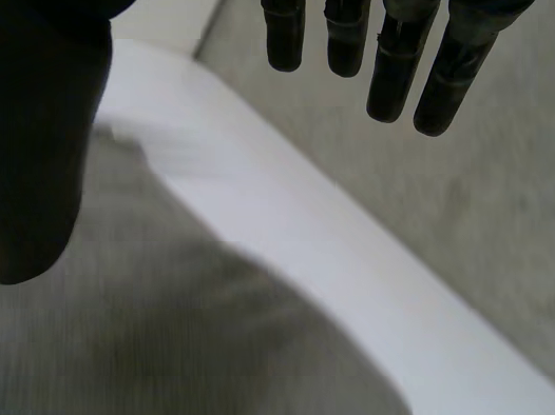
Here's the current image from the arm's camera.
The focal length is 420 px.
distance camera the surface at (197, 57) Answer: 88.9 cm
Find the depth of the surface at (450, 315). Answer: 53.1 cm
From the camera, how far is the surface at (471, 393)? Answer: 41.0 cm
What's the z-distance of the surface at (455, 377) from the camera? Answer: 41.8 cm
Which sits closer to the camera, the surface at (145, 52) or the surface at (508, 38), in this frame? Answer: the surface at (508, 38)
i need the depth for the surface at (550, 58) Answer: 52.9 cm
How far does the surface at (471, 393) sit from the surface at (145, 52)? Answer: 71.5 cm
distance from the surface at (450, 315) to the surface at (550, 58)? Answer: 34.5 cm
